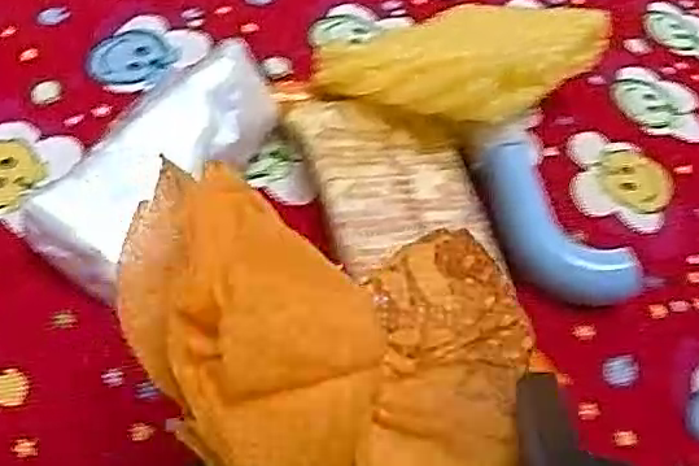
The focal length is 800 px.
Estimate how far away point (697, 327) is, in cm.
22.2
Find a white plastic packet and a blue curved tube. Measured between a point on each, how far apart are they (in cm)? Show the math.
White plastic packet: at (221, 110), depth ≈ 19.5 cm
Blue curved tube: at (580, 274), depth ≈ 20.7 cm
Gap in the image plane ≈ 10.1 cm
Depth gap = 20.7 − 19.5 = 1.2 cm
Straight-line distance = √(gap in the image plane² + depth gap²) = √(10.1² + 1.2²) = 10.2 cm
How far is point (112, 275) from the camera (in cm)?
16.7
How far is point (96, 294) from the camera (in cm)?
17.6
